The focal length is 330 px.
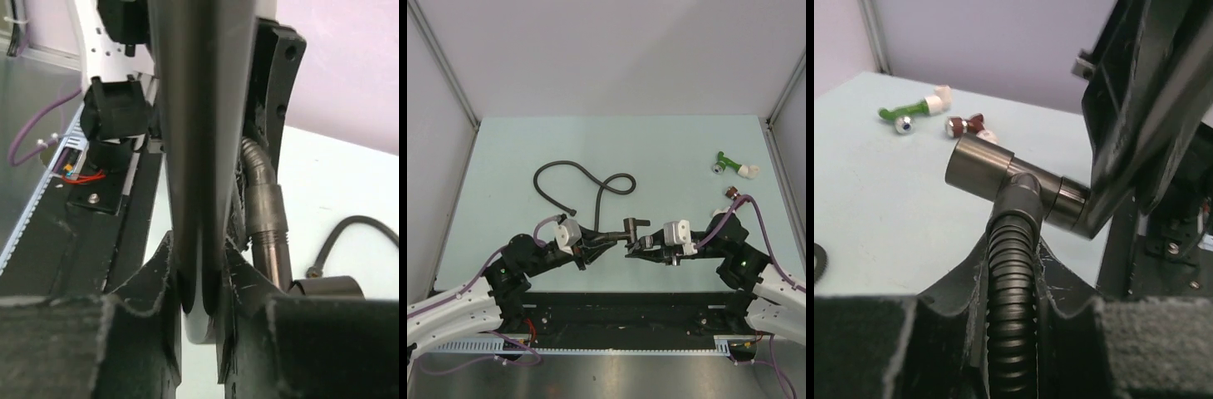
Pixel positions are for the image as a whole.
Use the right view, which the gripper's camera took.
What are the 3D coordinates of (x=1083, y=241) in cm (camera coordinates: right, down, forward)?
(9.9, 6.0, 46.1)

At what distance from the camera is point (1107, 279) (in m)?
0.421

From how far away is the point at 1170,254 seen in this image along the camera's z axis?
0.429 m

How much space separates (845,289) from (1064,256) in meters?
0.283

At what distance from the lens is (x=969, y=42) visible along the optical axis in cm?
77.5

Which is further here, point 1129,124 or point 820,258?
point 820,258

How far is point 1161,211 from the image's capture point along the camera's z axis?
18.83 inches

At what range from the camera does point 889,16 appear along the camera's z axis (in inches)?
31.99

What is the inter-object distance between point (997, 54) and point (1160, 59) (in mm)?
702

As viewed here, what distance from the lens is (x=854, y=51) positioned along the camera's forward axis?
2.685 ft

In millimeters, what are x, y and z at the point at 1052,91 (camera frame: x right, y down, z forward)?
(93, -258, 778)

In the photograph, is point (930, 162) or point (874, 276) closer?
point (874, 276)

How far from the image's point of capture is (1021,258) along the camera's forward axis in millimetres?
117

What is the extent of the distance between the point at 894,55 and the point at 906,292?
72.7 cm

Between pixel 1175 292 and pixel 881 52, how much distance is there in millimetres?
897

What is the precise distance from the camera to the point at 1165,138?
132 millimetres

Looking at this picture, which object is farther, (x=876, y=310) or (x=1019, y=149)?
(x=1019, y=149)
